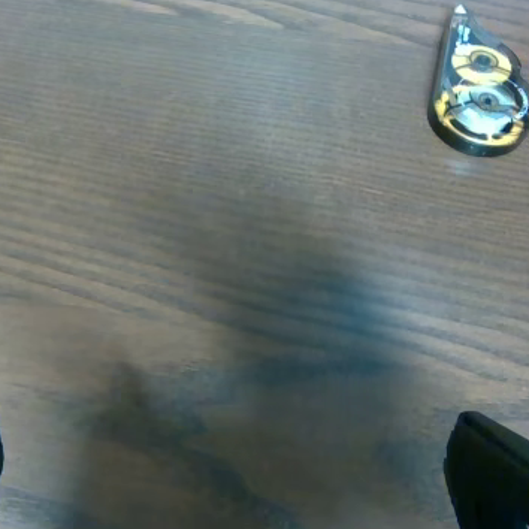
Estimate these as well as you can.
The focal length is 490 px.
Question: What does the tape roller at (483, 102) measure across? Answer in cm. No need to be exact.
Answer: 6 centimeters.

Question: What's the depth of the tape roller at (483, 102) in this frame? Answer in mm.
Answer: 225 millimeters.

